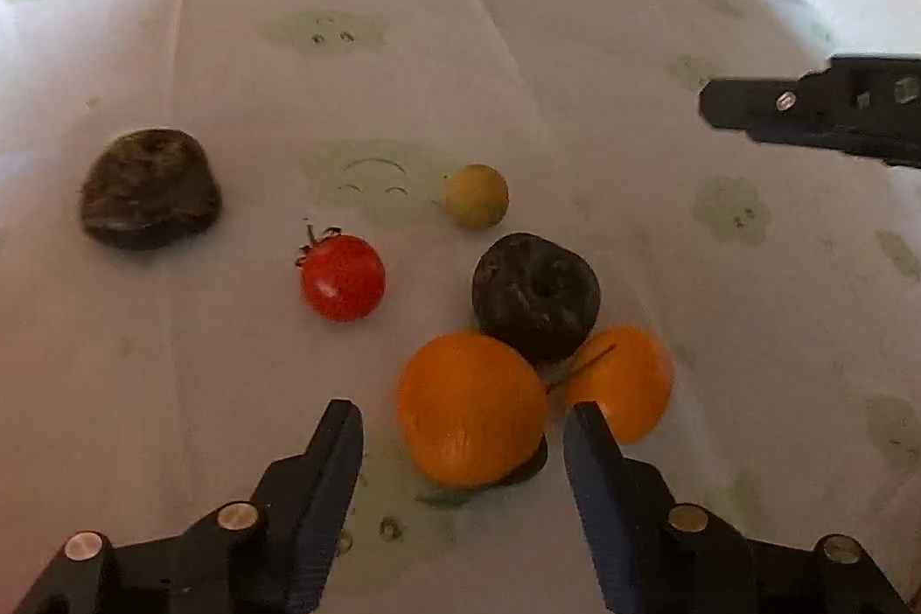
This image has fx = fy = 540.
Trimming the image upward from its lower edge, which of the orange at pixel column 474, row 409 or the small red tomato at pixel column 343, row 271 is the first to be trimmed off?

the orange

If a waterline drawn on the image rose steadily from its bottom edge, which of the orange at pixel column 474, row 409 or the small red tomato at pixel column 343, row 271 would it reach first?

the orange

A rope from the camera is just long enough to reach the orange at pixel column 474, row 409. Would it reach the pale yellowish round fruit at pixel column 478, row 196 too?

no

